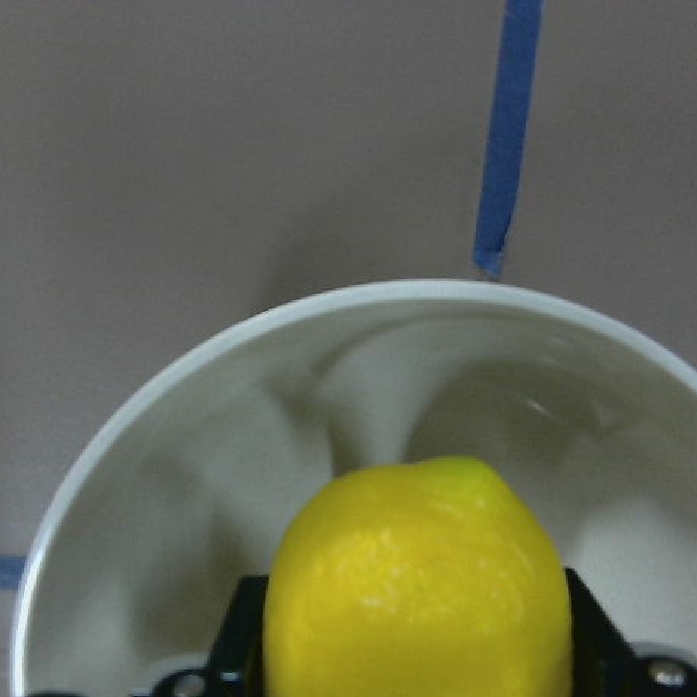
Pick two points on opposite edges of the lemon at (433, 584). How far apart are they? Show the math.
Actual span ≈ 5.6 cm
Opposite edges: (269, 584), (565, 584)
Apparent span = 565 - 269 = 296 px
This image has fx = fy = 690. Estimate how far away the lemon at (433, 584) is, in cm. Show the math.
Depth = focal length · actual span / apparent span = 690 · 5.6 / 296 = 13.1 cm
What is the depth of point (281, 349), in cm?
18.1
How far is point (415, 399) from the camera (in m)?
0.189
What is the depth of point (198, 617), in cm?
17.6
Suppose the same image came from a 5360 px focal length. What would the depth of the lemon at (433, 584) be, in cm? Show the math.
Depth = focal length · actual span / apparent span = 5360 · 5.6 / 296 = 101.4 cm
